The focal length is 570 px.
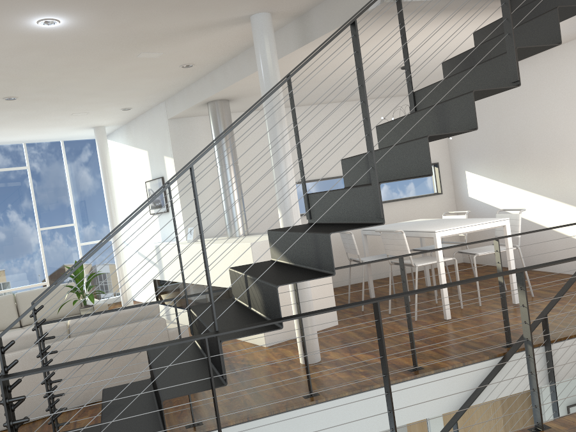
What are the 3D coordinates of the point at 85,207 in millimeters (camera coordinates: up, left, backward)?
(124, 2918, -8107)

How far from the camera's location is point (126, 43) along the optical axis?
402 centimetres

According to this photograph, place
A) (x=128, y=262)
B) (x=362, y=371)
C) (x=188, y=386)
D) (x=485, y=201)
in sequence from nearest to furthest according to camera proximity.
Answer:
(x=188, y=386) → (x=362, y=371) → (x=485, y=201) → (x=128, y=262)

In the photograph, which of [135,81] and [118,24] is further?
[135,81]

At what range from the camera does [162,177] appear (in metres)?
6.57

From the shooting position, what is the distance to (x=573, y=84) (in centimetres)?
531

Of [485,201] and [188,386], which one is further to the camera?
[485,201]

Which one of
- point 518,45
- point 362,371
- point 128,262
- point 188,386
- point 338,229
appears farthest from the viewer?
point 128,262

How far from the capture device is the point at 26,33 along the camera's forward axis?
3526mm

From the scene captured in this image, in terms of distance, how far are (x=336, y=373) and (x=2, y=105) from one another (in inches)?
158

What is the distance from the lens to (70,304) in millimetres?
6145

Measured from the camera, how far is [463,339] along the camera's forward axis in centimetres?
396

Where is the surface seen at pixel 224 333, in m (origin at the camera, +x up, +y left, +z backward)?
(-0.43, 0.23, -2.04)

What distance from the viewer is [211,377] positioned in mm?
2029

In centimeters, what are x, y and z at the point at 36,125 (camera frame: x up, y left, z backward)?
(105, 292, -655)

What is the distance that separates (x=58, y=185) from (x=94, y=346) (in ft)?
15.8

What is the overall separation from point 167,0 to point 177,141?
302 centimetres

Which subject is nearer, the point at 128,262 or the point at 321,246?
the point at 321,246

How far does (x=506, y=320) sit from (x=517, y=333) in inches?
14.0

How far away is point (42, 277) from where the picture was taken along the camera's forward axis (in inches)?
304

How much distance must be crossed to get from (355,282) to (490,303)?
2.20m

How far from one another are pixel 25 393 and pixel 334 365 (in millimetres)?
1977

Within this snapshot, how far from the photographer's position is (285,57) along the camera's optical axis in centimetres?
429
